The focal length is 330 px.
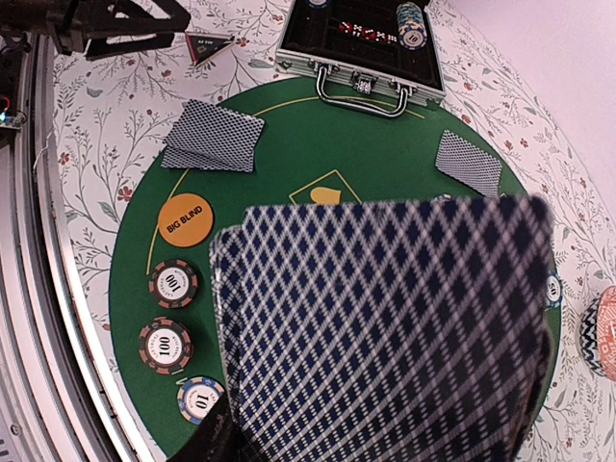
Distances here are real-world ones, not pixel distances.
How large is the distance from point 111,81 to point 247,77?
0.166 metres

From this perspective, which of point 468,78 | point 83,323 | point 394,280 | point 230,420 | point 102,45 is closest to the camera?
point 394,280

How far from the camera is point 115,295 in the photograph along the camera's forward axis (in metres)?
0.237

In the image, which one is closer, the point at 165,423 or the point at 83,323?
the point at 165,423

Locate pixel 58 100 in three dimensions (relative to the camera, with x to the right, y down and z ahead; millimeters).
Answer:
(-298, -152, 288)

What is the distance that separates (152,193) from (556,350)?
0.470m

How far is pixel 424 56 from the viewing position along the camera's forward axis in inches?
15.19

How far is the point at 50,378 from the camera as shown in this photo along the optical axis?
0.201 m

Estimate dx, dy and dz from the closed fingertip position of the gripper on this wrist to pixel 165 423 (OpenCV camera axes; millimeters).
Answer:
(-115, 100, 116)

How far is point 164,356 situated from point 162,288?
56 mm

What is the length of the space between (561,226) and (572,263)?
0.053m

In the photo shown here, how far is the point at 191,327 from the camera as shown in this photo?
24.1 centimetres

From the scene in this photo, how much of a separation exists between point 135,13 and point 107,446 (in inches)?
14.80

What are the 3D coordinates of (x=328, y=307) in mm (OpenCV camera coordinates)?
(3, 13, 53)

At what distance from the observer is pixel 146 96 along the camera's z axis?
310 mm

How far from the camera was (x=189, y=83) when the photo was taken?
324 millimetres

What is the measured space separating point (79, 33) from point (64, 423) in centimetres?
30.2

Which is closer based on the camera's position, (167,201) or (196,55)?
(167,201)

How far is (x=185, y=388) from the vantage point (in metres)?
0.221

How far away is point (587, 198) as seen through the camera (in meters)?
0.394

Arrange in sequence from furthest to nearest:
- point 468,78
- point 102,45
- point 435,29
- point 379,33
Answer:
point 435,29, point 468,78, point 379,33, point 102,45

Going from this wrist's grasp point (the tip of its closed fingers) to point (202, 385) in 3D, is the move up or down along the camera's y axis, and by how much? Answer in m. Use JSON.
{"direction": "down", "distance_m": 0.068}

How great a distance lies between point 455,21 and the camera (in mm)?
487

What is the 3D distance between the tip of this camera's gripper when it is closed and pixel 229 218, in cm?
20.7

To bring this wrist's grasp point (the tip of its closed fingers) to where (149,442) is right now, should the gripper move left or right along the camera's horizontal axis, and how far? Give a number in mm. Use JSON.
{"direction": "left", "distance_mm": 129}

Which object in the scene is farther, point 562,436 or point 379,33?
point 379,33

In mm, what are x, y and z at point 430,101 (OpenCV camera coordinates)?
(146, -153, 357)
